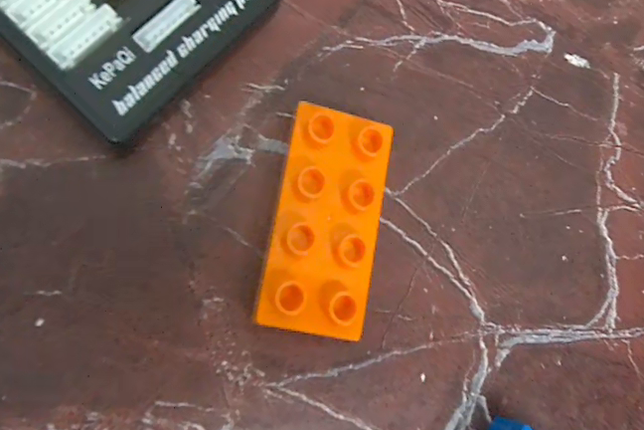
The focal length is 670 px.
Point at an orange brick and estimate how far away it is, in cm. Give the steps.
Pixel: (314, 291)
Endpoints: (277, 212), (377, 231)
Apparent size = sqrt((377 - 277)**2 + (231 - 212)**2) = 102 px
Actual size ~ 3.1 cm
Distance = focal length * actual size / apparent size = 670 * 3.1 / 102 = 20.4 cm
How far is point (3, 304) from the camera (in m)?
0.175
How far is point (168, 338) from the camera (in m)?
0.188
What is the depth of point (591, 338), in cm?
23.8
